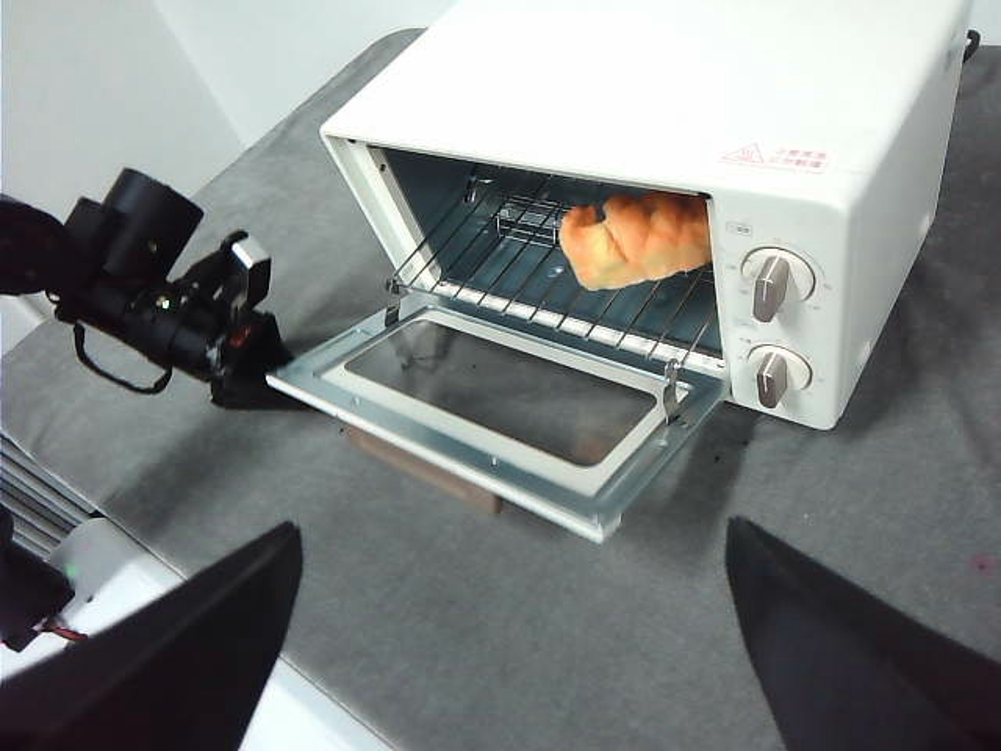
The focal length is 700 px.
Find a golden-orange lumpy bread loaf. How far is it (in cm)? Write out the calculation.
Position in the image: (651, 235)
Endpoints: (626, 195), (645, 279)
Apparent size = sqrt((645 - 626)^2 + (279 - 195)^2) = 86 px
True size: about 5.3 cm
Distance = focal length * true size / apparent size = 700 * 5.3 / 86 = 43.1 cm
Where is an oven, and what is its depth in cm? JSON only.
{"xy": [554, 391], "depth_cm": 55.1}
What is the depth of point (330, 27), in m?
1.201
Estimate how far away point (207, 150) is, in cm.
164.0
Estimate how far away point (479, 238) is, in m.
0.628
